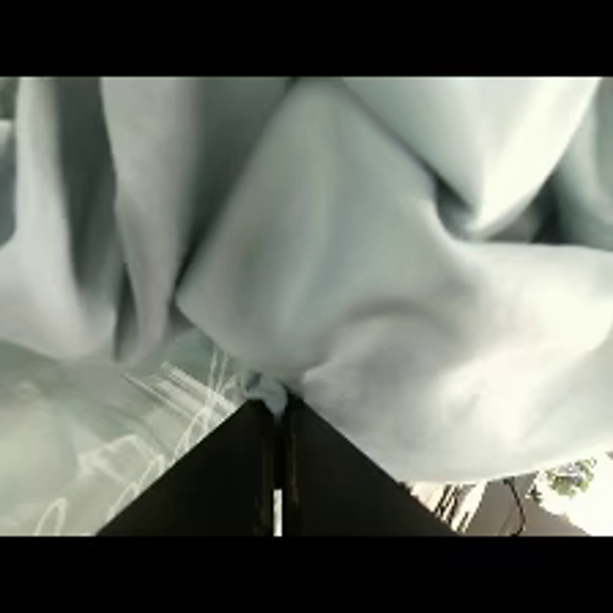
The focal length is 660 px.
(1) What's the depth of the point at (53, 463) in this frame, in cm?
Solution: 16.4 cm.
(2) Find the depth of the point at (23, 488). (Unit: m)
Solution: 0.158 m.
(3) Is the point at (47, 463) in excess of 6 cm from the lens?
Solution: Yes.
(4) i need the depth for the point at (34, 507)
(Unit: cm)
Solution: 16.4 cm.
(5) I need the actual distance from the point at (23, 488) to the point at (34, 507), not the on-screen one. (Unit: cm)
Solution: 0.9 cm.
